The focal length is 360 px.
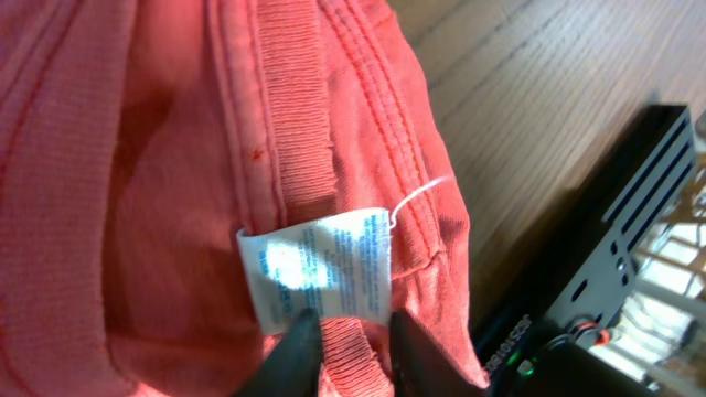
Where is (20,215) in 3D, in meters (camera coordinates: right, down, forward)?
(-0.060, 0.003, 0.064)

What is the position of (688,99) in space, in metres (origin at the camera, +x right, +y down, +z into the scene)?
(0.253, -0.076, 0.269)

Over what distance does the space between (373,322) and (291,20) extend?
0.078m

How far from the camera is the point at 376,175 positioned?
98mm

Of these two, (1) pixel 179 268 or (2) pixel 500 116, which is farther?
(2) pixel 500 116

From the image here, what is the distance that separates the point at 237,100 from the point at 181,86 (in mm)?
13

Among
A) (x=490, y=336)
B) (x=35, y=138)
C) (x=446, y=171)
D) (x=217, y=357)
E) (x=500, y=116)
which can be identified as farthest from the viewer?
(x=490, y=336)

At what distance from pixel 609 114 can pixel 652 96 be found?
0.163 feet

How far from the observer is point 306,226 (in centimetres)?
8.3

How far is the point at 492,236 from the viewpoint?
0.201 metres

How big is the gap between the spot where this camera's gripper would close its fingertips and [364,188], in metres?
0.037

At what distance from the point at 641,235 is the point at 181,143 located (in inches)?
11.42

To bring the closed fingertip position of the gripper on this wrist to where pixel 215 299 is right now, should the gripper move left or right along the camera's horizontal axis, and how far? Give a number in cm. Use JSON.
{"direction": "left", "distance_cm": 3.2}

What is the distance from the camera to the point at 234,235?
8.2 centimetres

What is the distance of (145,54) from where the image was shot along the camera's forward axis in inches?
2.92

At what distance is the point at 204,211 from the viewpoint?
0.261 feet

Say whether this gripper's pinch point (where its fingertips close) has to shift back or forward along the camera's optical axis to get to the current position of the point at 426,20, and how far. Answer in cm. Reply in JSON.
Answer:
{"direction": "forward", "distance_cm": 5.2}

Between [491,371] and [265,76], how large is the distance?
7.49 inches

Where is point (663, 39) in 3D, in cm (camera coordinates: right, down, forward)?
(20.3, -10.6, 23.4)

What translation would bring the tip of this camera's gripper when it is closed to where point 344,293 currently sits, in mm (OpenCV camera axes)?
(-2, -10, -5)

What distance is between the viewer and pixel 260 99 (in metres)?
0.079

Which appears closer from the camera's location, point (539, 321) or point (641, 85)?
point (539, 321)

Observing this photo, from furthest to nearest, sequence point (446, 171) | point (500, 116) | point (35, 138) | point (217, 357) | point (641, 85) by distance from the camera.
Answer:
point (641, 85) → point (500, 116) → point (446, 171) → point (217, 357) → point (35, 138)

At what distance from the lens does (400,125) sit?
0.099m

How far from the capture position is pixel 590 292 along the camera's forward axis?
212 millimetres

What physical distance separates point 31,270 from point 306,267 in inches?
2.05

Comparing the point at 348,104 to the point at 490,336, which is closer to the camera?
the point at 348,104
